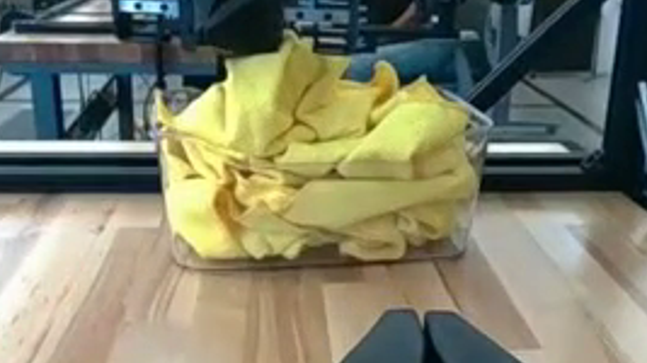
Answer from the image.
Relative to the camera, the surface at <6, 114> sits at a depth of three hundred eighty-two centimetres.
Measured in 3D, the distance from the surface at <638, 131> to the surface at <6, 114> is three hundred fifty-seven centimetres.
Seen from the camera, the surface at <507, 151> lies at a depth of eighty-four centimetres.
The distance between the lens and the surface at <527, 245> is sixty-five centimetres.
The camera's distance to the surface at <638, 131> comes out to seventy-six centimetres.
